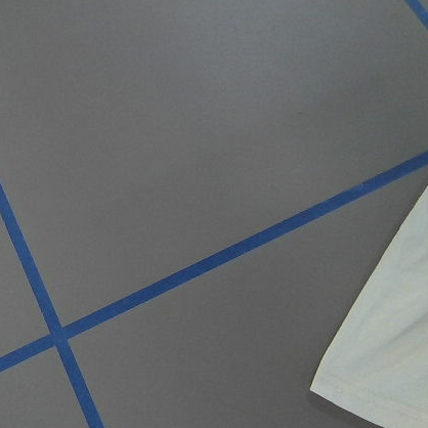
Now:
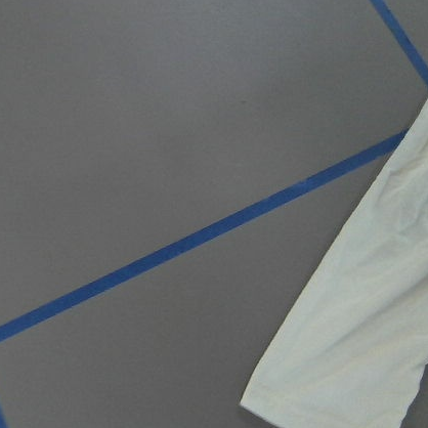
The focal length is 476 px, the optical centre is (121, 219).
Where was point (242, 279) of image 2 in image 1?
[306, 274]
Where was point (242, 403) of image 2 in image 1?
[311, 389]
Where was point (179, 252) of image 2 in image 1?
[247, 250]
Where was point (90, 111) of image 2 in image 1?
[160, 124]
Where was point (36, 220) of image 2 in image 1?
[114, 222]
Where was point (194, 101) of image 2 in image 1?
[255, 114]
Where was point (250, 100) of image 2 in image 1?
[308, 112]
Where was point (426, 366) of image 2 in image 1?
out of view
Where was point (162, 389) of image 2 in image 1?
[235, 376]
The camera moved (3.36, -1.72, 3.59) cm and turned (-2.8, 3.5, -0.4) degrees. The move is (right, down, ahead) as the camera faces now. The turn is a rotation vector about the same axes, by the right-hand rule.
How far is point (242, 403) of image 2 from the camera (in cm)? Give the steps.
Same point in image 1: (311, 389)
Lens distortion: small
With the camera's turn undone = (311, 389) rotated by (2.8, -3.5, 0.4) degrees = (274, 361)
Disparity in y = 361 − 403 = -42 px
Pixels from centre = 361 − 219 = 142 px
Depth = (focal length × move down − pixels from centre × move ahead) ÷ disparity = (476 × (-1.72) − 142 × 3.59) ÷ (-42) = (-818.72 − 509.78) ÷ (-42) = -1328.5 ÷ (-42) = 31.6 cm
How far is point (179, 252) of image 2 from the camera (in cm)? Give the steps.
Same point in image 1: (247, 250)
Lens distortion: small
With the camera's turn undone = (247, 250) rotated by (2.8, -3.5, 0.4) degrees = (216, 227)
Disparity in x = 216 − 179 = 37 px
Pixels from centre = 216 − 121 = 95 px
Depth = (focal length × move right − pixels from centre × move ahead) ÷ disparity = (476 × 3.36 − 95 × 3.59) ÷ 37 = (1599.36 − 341.05) ÷ 37 = 1258.31 ÷ 37 = 34.0 cm
